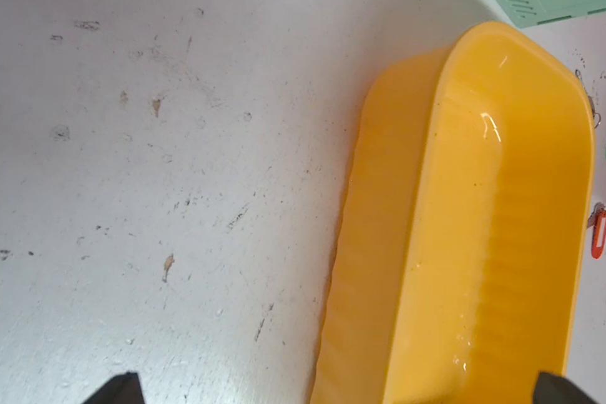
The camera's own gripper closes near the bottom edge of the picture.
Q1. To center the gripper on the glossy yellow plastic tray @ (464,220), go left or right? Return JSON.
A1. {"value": "right"}

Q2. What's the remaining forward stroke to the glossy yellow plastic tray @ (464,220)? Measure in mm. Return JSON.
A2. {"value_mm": 185}

